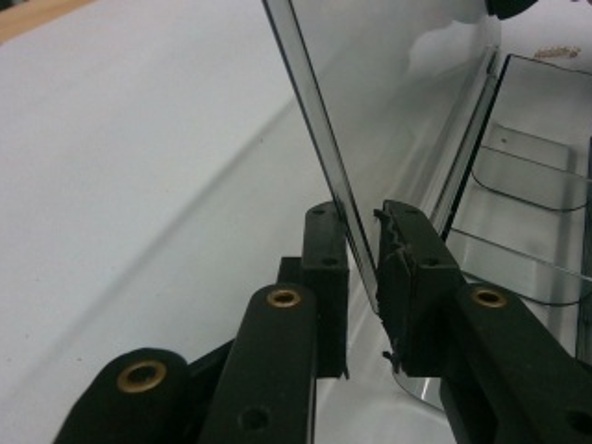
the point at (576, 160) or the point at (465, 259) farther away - The point at (576, 160).
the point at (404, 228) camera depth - 9.2 centimetres.
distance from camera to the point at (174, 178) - 21.9 centimetres.
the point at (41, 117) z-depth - 25.5 centimetres.
